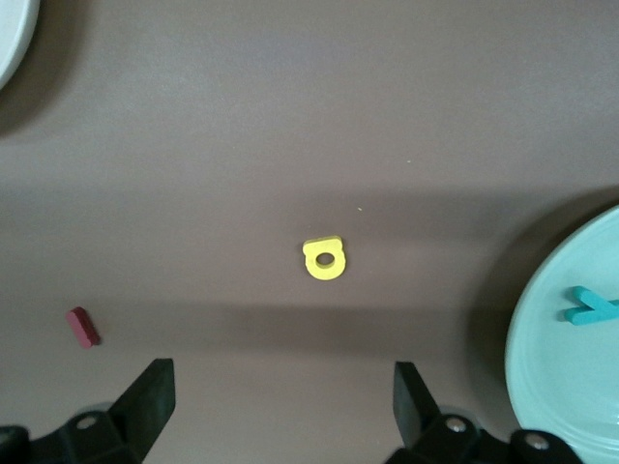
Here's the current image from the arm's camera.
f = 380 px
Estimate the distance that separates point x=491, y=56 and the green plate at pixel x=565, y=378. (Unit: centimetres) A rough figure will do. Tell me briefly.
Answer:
About 21 cm apart.
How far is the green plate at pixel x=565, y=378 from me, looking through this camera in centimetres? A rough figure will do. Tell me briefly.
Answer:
That's 24 cm.
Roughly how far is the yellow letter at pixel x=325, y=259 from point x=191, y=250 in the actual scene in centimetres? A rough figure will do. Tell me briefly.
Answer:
About 9 cm.
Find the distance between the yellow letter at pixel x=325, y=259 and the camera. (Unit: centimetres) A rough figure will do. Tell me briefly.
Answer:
Estimated at 24 cm.
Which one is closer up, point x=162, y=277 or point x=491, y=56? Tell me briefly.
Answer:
Point x=491, y=56, I think.
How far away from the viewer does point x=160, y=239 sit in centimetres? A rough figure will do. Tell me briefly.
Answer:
About 24 cm from the camera.
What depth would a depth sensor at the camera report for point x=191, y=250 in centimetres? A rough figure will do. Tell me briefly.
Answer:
24 cm or so.
